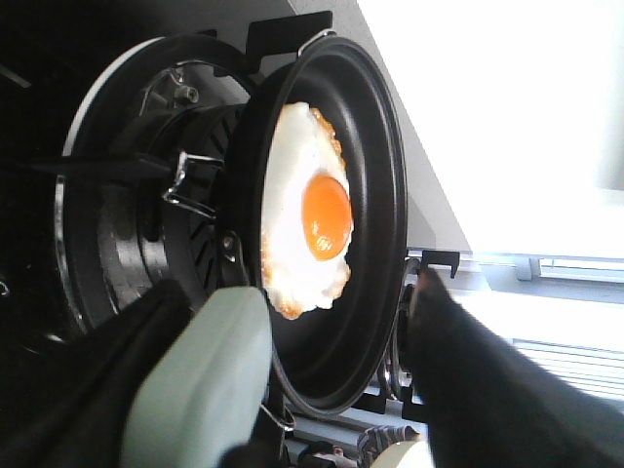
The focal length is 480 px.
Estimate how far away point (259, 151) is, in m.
0.162
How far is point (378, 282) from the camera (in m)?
0.290
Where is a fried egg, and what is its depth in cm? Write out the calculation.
Location: (306, 226)
Opposite edges: (307, 103), (307, 310)
Size in the image = 310 − 103 = 207 px
True size ≈ 9.8 cm
Depth = focal length × true size / size in the image = 480 × 9.8 / 207 = 22.7 cm
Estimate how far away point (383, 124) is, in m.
0.278
